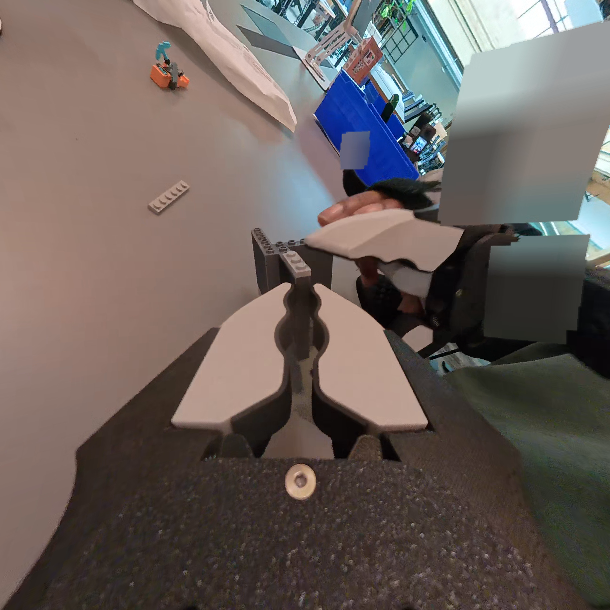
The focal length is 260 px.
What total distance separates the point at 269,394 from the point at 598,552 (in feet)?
0.83

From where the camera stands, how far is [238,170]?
29.1 centimetres

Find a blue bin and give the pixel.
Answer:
(374, 131)

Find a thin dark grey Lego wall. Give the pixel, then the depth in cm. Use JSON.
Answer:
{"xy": [290, 264], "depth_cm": 13.3}

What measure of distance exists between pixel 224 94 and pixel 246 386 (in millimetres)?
428

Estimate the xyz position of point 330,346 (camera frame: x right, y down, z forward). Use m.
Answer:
(0.009, 0.014, 0.087)

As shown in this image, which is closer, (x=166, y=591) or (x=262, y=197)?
(x=166, y=591)

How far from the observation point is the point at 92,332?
0.14 metres

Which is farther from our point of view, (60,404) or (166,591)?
(60,404)

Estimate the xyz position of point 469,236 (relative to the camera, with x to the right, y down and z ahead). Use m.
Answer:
(0.096, -0.040, 0.150)

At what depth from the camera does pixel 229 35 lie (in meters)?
0.43

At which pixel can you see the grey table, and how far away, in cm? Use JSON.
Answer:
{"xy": [99, 264], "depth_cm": 15.1}

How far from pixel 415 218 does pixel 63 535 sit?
0.507ft

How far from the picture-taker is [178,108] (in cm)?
26.8

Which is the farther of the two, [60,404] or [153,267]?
[153,267]

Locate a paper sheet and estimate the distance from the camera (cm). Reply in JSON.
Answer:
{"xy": [231, 56], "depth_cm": 34.3}

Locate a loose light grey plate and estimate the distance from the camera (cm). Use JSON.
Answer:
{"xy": [168, 197], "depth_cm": 20.2}

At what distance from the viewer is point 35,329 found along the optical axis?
0.12m

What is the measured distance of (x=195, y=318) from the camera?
0.18 m

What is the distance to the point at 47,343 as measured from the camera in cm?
12.1

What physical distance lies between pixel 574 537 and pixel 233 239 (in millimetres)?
333

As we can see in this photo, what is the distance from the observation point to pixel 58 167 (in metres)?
0.16
